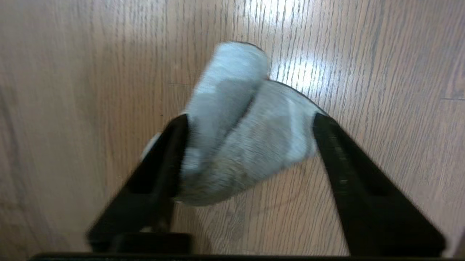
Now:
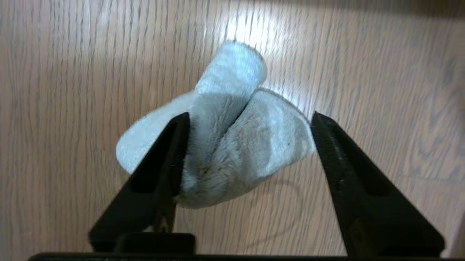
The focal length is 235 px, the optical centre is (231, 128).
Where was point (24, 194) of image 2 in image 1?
[116, 121]
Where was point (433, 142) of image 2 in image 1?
out of view
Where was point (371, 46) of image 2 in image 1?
out of view
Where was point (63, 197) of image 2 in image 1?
[145, 123]
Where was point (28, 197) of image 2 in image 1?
[118, 123]
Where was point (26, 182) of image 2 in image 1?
[117, 111]
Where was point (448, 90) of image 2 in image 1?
out of view
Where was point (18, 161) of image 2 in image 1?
[111, 94]
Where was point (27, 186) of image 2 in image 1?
[117, 114]
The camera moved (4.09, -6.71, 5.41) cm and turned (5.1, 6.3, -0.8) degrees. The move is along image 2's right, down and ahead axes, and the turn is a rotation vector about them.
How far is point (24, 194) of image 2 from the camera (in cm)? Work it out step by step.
In image 1: (116, 121)
Lens distortion: small
With the camera's turn undone = (116, 121) rotated by (-5.1, -6.3, 0.8) degrees = (82, 140)
Parallax in x = 82 − 24 = 58 px
Pixels from centre = 82 − 231 = -149 px
Depth = (focal length × move right − pixels from centre × move ahead) ÷ parallax = (235 × 4.09 − (-149) × 5.41) ÷ 58 = (961.15 − (-806.09)) ÷ 58 = 1767.24 ÷ 58 = 30.5 cm
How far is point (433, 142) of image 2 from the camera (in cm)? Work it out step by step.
In image 1: out of view, so can't triangulate
Depth ≈ 30.6 cm
